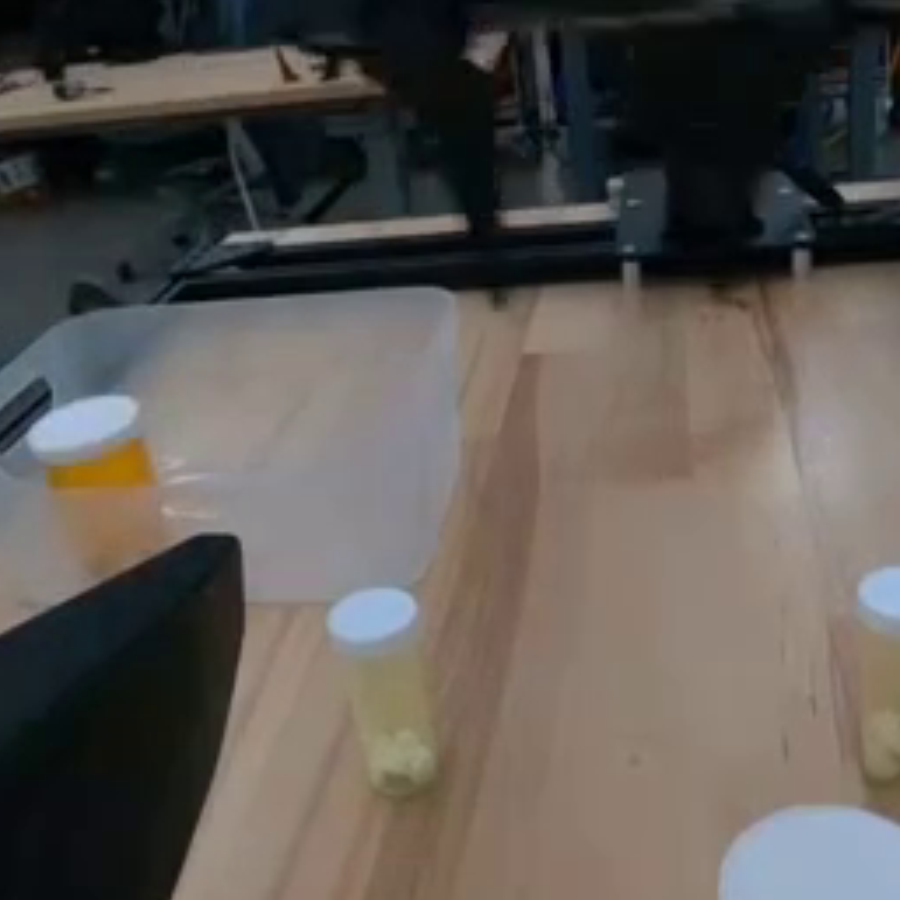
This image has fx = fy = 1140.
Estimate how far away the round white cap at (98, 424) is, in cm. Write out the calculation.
True span ≈ 4.4 cm
Endpoints: (29, 448), (138, 411)
Apparent span = sqrt((138 - 29)^2 + (448 - 411)^2) = 115 px
Depth = focal length * true span / apparent span = 1140 * 4.4 / 115 = 43.6 cm
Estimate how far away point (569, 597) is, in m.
0.430
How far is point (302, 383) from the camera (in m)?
0.574
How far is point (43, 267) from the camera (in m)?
3.744
